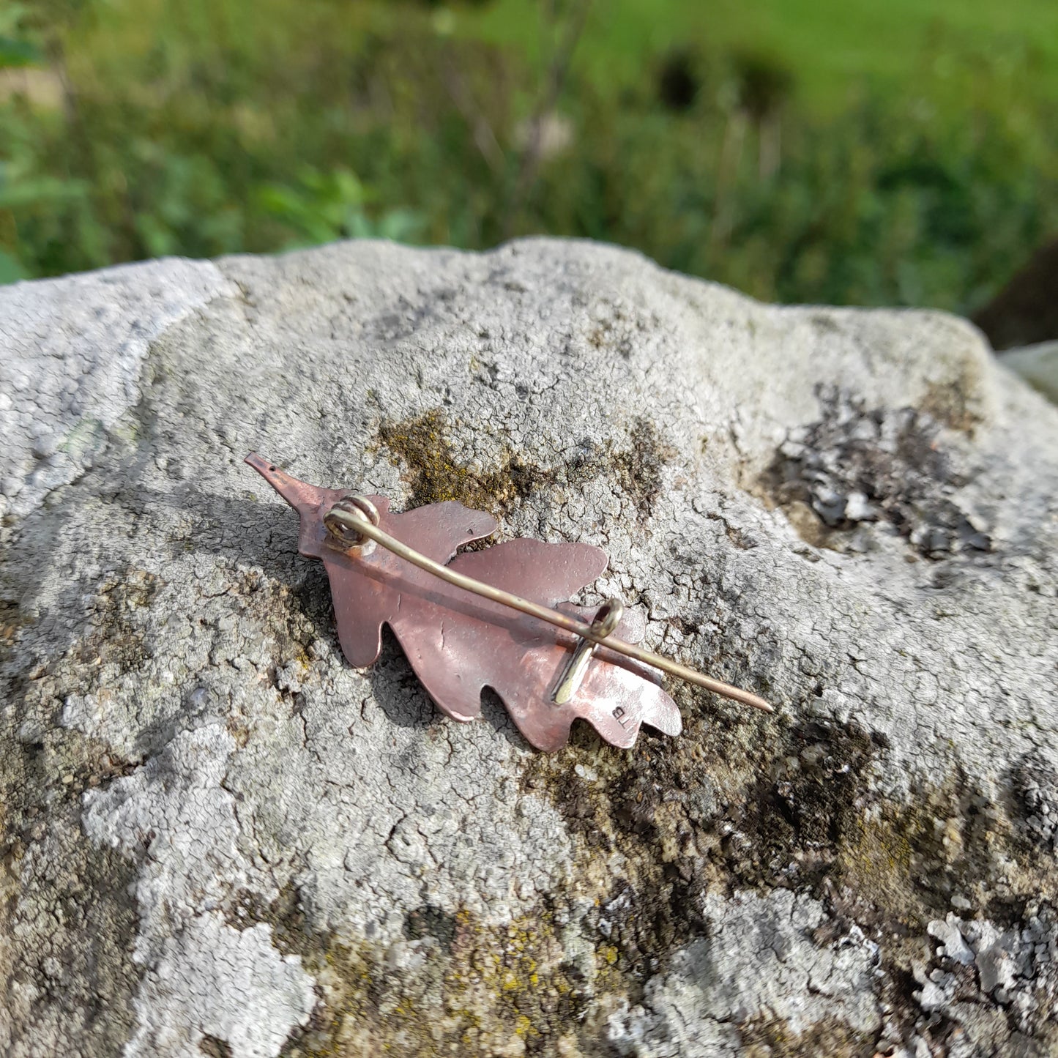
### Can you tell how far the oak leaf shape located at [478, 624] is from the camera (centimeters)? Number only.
13.1

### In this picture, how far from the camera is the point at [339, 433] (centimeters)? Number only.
14.4

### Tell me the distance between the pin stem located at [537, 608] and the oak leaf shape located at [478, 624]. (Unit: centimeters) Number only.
0.8

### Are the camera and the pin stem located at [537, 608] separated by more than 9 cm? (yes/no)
Yes

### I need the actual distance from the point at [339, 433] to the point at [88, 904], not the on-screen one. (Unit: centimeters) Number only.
6.3

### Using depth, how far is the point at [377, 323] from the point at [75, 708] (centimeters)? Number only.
6.9

